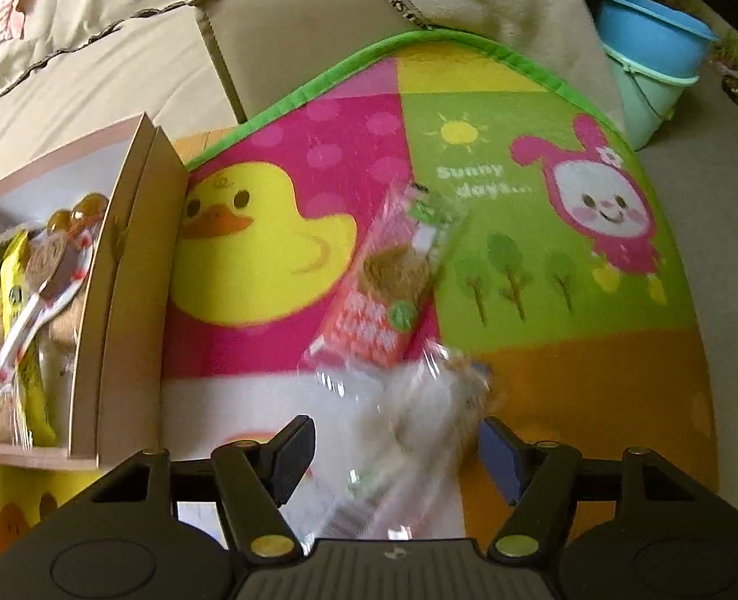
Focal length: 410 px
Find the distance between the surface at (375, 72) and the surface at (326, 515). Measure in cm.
27.5
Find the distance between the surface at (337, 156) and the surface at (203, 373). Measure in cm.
15.7
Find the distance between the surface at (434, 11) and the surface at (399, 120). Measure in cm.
8.2
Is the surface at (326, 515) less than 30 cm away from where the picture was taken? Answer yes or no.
Yes.
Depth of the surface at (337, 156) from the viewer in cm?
26.0
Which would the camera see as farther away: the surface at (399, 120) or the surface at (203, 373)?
surface at (399, 120)
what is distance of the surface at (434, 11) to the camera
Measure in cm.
21.4
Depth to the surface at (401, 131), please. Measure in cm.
26.4
